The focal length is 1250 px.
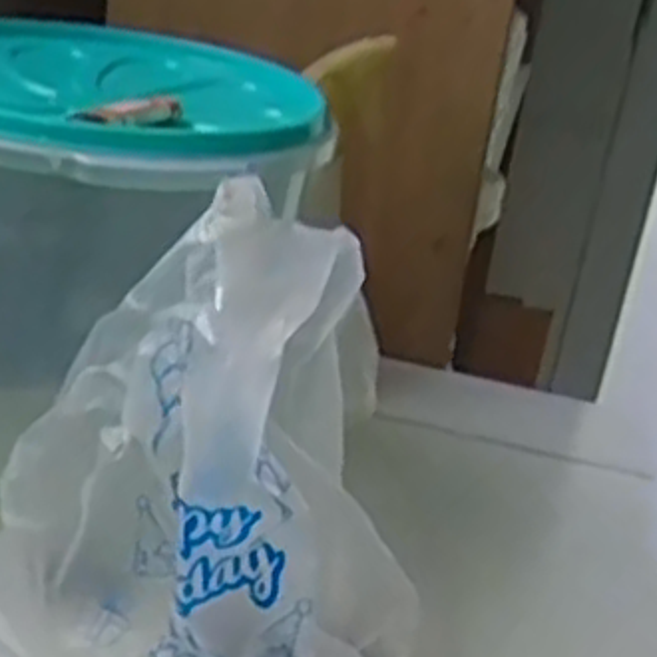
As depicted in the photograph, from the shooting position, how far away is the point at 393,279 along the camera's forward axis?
3.183ft

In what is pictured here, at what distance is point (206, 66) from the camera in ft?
2.44

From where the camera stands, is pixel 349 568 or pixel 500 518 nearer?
pixel 349 568

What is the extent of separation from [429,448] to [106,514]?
43.0 cm

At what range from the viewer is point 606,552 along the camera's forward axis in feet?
3.11

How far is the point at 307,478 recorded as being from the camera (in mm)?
531

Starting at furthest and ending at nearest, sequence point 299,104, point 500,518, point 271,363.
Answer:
1. point 500,518
2. point 299,104
3. point 271,363

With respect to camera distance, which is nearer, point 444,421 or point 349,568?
point 349,568

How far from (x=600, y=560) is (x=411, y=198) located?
1.010ft

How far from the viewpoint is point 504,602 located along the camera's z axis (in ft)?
3.33

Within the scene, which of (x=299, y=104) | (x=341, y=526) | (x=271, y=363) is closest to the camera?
(x=271, y=363)

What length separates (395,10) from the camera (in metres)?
0.92

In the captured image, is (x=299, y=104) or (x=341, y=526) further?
(x=299, y=104)

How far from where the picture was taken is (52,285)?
0.69 meters

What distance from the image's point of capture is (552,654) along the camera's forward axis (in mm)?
1021

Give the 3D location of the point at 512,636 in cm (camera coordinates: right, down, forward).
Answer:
(15.2, 25.4, 102.9)

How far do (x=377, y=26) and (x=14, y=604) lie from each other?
51.2 centimetres

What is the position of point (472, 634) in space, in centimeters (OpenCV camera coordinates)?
(12.2, 25.7, 104.5)

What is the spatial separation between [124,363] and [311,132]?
18.1cm

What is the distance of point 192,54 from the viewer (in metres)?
0.76

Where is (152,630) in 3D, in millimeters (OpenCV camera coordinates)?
(-79, 136, 553)

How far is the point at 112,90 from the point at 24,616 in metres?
0.30

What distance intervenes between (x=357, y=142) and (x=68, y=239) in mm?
283
